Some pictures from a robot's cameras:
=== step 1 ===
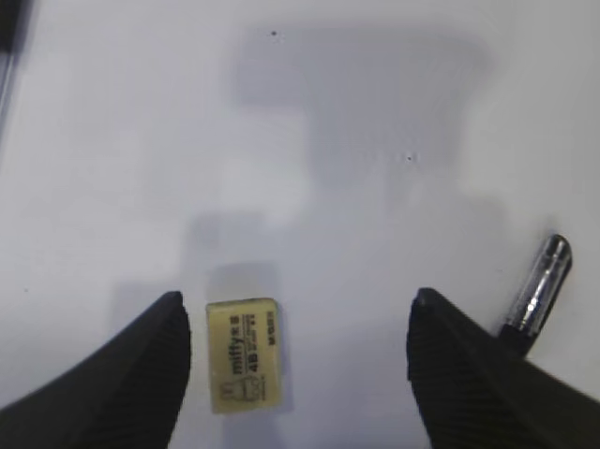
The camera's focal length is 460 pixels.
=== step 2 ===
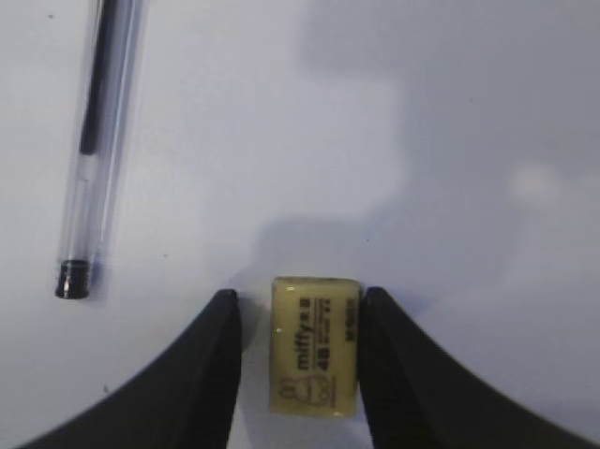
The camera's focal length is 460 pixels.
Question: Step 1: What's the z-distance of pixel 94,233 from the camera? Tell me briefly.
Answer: Roughly 0.147 m from the viewpoint.

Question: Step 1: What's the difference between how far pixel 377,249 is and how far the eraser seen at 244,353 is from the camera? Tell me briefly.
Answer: Something like 0.024 m.

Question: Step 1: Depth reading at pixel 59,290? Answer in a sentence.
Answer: I'd say 0.145 m.

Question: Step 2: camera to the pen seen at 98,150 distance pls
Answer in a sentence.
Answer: That's 0.125 m.

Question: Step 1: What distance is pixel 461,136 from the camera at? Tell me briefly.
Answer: About 0.176 m from the camera.

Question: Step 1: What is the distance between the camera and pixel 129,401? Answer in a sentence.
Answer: The depth is 0.081 m.

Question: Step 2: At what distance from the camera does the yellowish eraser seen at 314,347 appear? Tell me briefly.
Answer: Around 0.113 m.

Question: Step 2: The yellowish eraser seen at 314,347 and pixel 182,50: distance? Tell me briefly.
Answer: Straight line: 0.085 m.

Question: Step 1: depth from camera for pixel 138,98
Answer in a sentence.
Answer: I'd say 0.152 m.

